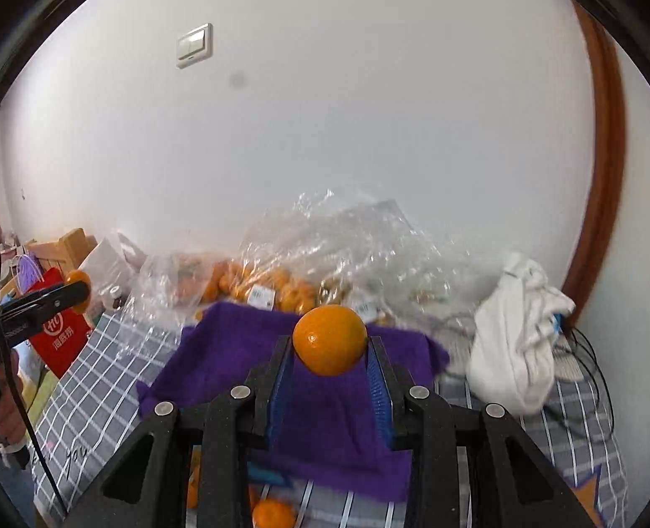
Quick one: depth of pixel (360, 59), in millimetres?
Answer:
313 millimetres
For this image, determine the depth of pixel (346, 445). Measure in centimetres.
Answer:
22.4 centimetres
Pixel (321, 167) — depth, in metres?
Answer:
0.417 metres
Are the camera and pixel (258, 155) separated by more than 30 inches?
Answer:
No
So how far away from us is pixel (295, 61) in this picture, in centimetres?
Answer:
33.0 centimetres
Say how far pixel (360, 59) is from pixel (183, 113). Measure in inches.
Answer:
13.9 inches
